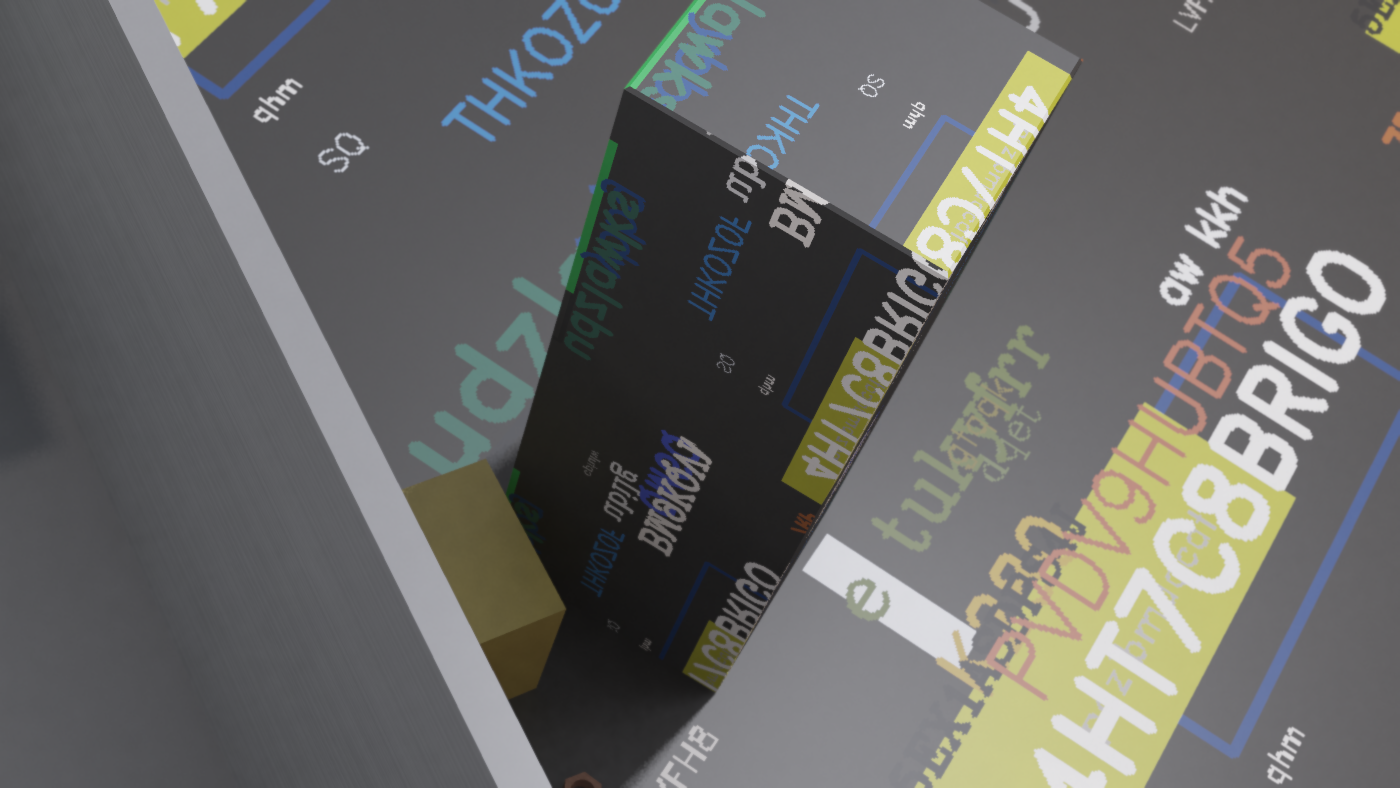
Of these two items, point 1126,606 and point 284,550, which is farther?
point 1126,606

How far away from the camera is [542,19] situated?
70.6 cm

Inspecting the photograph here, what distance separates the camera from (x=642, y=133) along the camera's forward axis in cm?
43.6

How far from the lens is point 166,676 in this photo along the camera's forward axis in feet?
1.85

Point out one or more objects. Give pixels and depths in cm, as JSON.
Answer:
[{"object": "box", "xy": [760, 294], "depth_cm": 45.5}]

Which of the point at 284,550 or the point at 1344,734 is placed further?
the point at 1344,734

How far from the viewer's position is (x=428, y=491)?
0.55 meters

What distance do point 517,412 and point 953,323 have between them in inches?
5.66

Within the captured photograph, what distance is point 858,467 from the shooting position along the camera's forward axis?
0.64 metres

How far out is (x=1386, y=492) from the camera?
68.1 cm

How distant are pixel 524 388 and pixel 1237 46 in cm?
30.1

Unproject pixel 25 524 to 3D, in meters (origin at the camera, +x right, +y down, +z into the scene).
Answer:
(-0.179, 0.035, 0.576)

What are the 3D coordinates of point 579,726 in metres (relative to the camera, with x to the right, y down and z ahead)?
(-0.032, 0.089, 0.584)

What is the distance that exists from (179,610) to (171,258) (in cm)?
14.8

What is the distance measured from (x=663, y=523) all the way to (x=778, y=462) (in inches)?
2.20

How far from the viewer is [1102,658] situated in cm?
62.9

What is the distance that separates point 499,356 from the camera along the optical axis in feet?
2.09

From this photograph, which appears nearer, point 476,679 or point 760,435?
point 476,679
